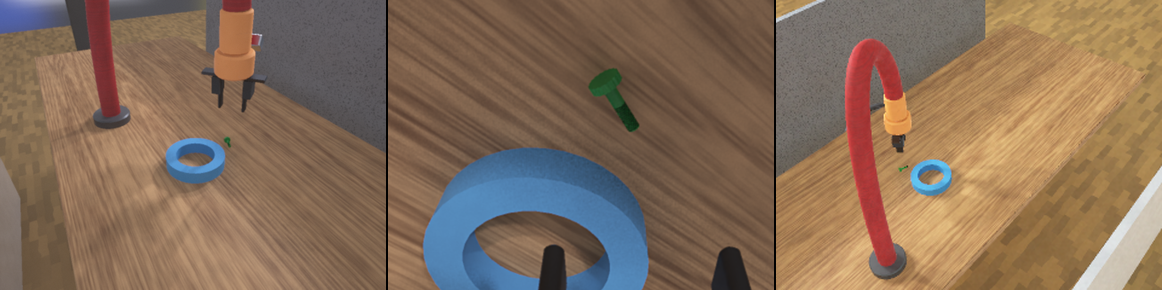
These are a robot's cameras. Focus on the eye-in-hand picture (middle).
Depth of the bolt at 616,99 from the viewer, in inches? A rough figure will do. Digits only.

8

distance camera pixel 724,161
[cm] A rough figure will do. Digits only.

22

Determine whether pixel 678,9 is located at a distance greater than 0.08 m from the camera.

yes

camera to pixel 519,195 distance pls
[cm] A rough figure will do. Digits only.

21

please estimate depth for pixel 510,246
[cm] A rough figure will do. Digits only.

26

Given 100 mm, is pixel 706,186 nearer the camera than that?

no

